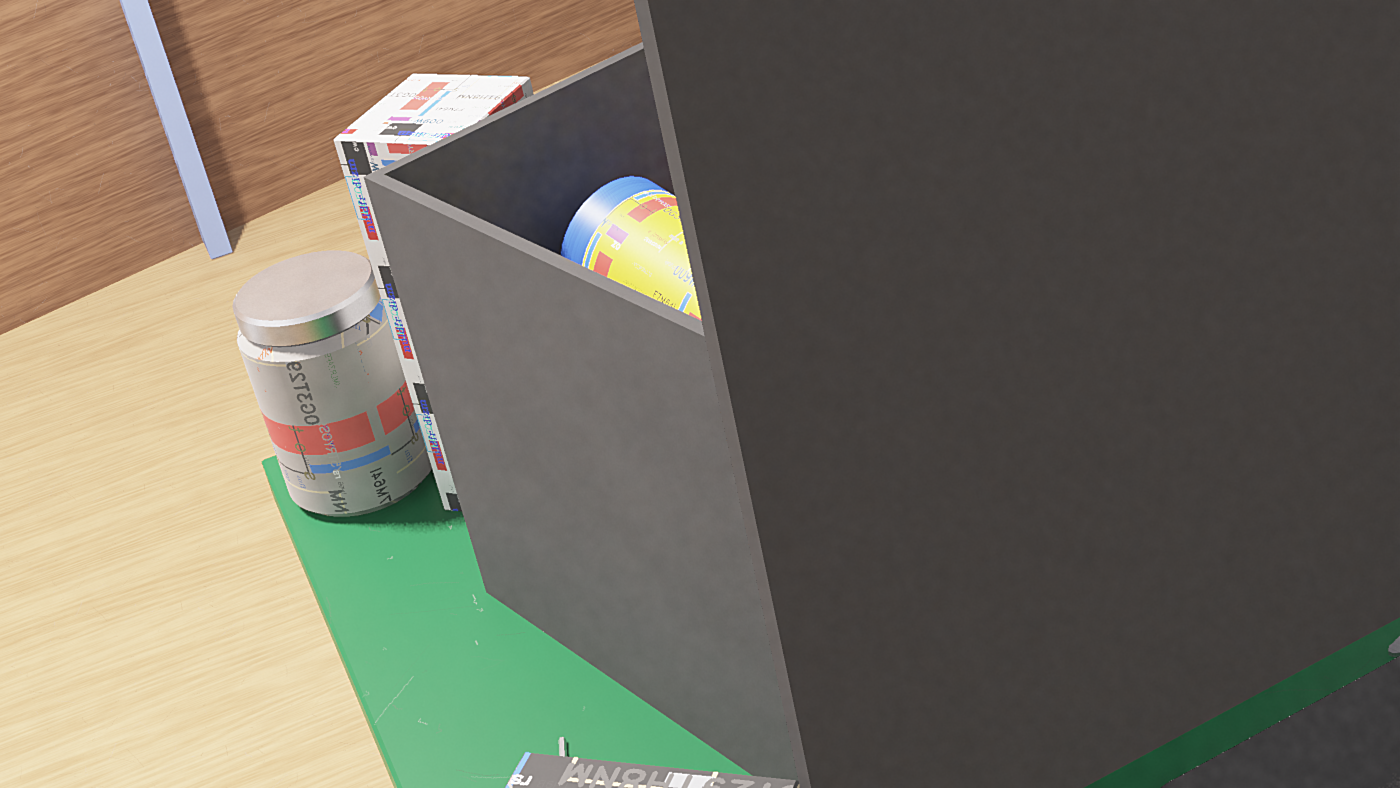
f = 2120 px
| the jar z distance from camera | 1.03 meters. |
| gripper opening for the jar | 0.07 meters. |
| true length of the jar | 0.13 meters. |
